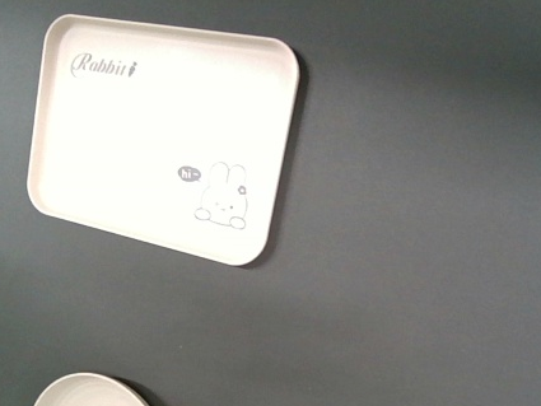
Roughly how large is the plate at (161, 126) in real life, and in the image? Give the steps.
True span ≈ 22.5 cm
Opposite edges: (141, 240), (177, 26)
Apparent span = √((177 − 141)² + (240 − 26)²) = 217 px
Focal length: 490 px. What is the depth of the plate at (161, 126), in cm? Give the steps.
Distance from the camera = focal length × true span ÷ apparent span = 490 × 22.5 ÷ 217 = 50.8 cm
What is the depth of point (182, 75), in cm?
50.7
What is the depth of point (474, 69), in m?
0.42
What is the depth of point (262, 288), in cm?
50.3
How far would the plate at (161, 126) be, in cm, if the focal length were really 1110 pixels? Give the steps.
Distance from the camera = focal length × true span ÷ apparent span = 1110 × 22.5 ÷ 217 = 115.1 cm
